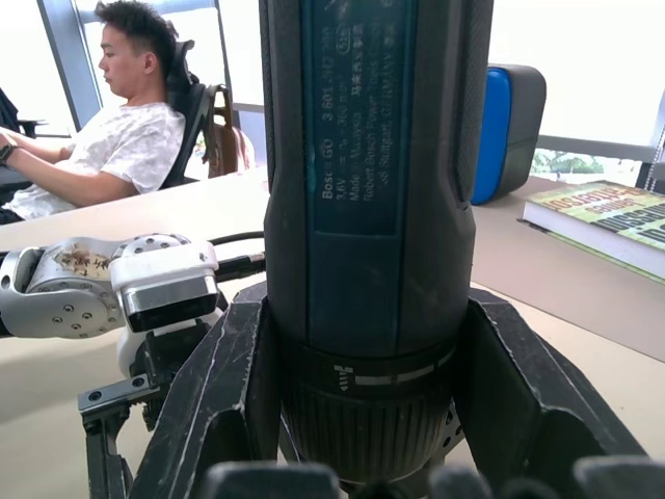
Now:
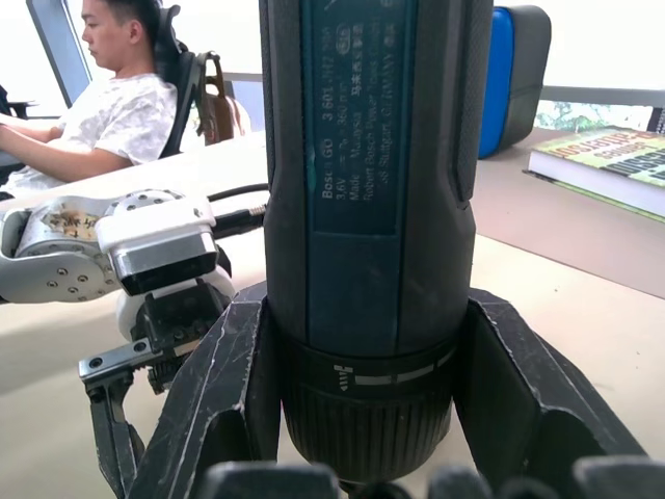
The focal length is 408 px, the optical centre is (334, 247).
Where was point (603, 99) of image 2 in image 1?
[594, 151]
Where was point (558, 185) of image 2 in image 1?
[551, 236]
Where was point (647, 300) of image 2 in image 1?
[633, 357]
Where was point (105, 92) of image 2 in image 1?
[115, 117]
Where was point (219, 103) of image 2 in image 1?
[226, 133]
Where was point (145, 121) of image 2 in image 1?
[152, 147]
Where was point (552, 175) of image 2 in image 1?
[545, 225]
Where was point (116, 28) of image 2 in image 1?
[132, 59]
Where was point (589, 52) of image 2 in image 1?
[582, 107]
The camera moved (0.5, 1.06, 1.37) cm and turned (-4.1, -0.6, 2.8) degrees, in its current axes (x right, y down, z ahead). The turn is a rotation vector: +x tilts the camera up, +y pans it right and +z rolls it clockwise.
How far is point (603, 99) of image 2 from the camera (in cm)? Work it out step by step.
Match in image 1: (594, 151)
Lens distortion: small
Corrected for the turn = (594, 151) rotated by (4.1, 0.6, -2.8) degrees = (600, 106)
Parallax in y = 106 - 99 = 7 px, too small to triangulate
Depth ≈ 79.2 cm
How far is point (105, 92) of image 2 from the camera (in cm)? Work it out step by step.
Match in image 1: (115, 117)
Lens distortion: small
Corrected for the turn = (115, 117) rotated by (4.1, 0.6, -2.8) degrees = (108, 96)
Parallax in y = 96 - 92 = 4 px, too small to triangulate
Depth ≈ 118.1 cm
